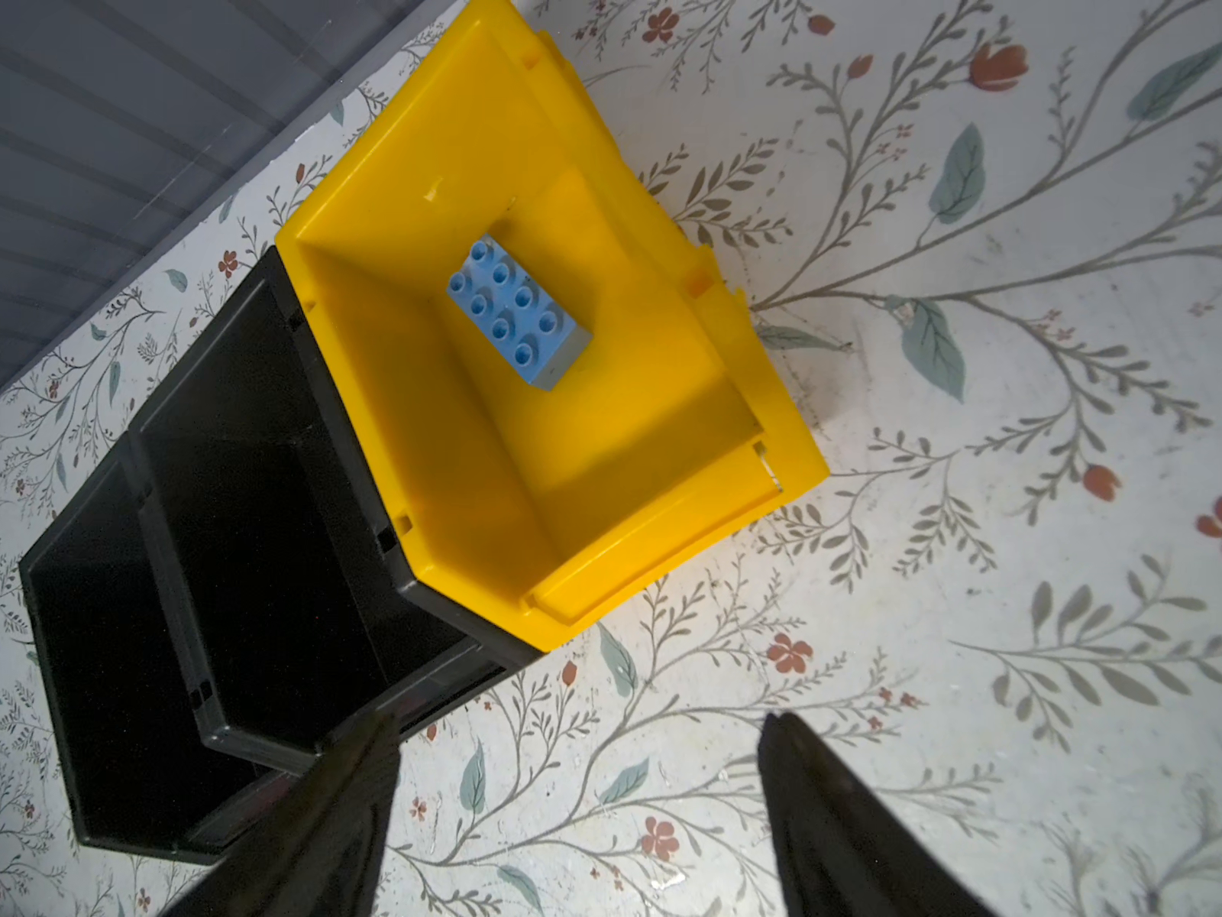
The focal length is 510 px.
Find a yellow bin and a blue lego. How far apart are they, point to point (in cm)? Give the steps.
Yellow bin: at (554, 494), depth ≈ 22.9 cm
Blue lego: at (512, 310), depth ≈ 22.1 cm
Gap in the image plane ≈ 7.6 cm
Depth gap = 22.9 - 22.1 = 0.8 cm
Total distance = √(gap in the image plane² + depth gap²) = √(7.6² + 0.8²) = 7.6 cm
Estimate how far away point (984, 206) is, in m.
0.172
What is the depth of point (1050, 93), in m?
0.166
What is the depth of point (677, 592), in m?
0.210
